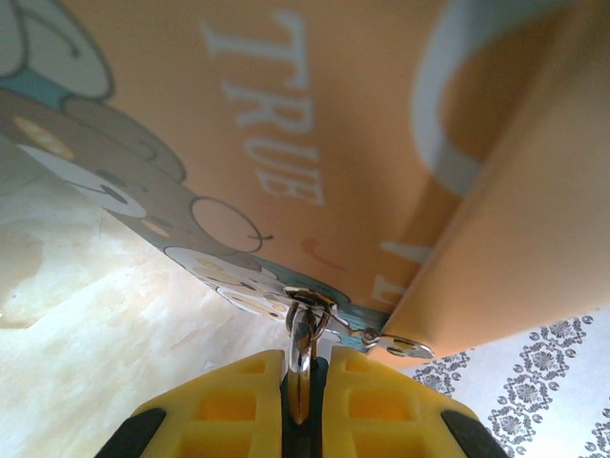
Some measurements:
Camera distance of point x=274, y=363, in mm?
About 82 mm from the camera.

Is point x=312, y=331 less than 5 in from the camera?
Yep

